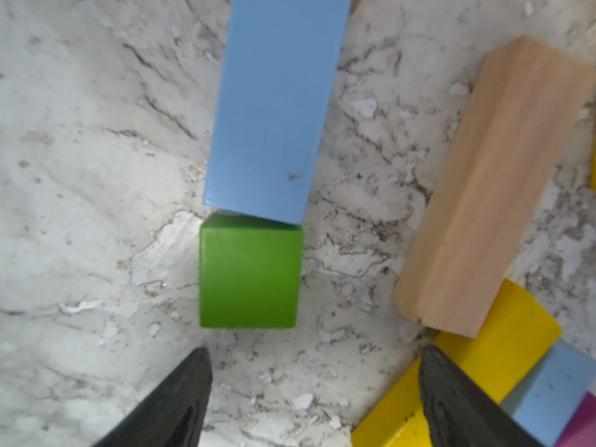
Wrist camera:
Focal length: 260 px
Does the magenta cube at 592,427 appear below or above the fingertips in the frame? Below.
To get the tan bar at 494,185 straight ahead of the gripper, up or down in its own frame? Up.
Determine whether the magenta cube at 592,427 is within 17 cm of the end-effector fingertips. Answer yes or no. Yes.
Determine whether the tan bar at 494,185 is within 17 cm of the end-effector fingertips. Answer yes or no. Yes.
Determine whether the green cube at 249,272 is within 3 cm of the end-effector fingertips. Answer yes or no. No.
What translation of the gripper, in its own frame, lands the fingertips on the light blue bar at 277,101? Left: 0.9 cm, up: 8.2 cm, forward: 1.2 cm.
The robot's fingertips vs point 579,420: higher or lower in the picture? Higher.
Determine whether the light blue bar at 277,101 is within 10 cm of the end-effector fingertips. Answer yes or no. Yes.
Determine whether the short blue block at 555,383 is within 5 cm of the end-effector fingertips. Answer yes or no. No.
